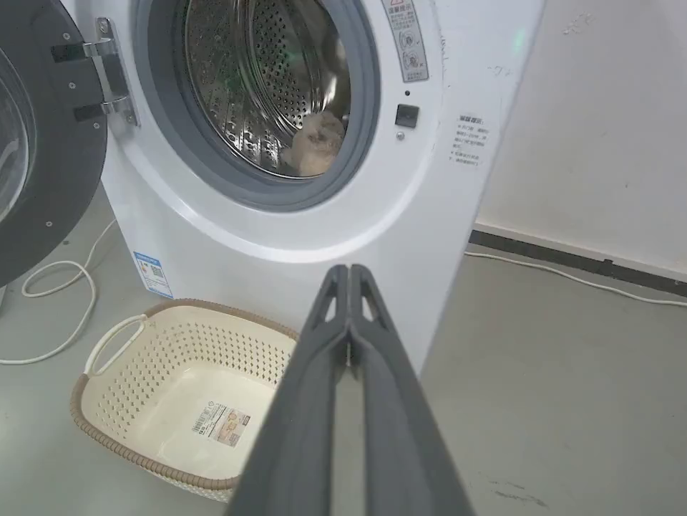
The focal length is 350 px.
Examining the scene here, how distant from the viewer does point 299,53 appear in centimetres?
73.4

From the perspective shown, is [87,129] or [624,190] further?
[624,190]

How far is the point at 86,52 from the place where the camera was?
16.90 inches

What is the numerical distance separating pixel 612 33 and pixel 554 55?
0.337 ft

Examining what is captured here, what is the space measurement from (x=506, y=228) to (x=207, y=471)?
878 millimetres

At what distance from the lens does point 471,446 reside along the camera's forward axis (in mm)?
579

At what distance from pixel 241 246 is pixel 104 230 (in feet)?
2.17

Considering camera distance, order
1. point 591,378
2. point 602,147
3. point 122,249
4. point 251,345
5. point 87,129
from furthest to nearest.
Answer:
1. point 122,249
2. point 602,147
3. point 591,378
4. point 251,345
5. point 87,129

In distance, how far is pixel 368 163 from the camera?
1.369ft

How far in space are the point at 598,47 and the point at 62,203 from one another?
0.98 meters

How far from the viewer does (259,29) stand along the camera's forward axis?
73.1 centimetres

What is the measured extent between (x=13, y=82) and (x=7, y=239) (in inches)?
7.60

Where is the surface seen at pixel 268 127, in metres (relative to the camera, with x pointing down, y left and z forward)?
(-0.307, 0.179, 0.822)

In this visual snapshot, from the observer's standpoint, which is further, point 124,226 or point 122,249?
point 122,249

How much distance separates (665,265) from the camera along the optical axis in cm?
85.1

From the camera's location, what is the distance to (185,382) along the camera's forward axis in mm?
632

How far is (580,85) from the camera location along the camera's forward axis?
0.72 m

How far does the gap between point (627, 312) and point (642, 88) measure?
501 mm

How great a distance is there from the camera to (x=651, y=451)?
57.6cm

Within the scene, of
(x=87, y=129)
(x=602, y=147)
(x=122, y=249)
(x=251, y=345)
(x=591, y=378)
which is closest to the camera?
(x=87, y=129)

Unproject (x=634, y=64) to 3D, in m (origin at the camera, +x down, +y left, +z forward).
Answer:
(-0.380, -0.571, 0.661)

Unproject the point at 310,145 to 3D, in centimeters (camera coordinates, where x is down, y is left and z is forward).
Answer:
(-19.1, 5.6, 59.0)

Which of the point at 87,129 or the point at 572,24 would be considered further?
the point at 572,24
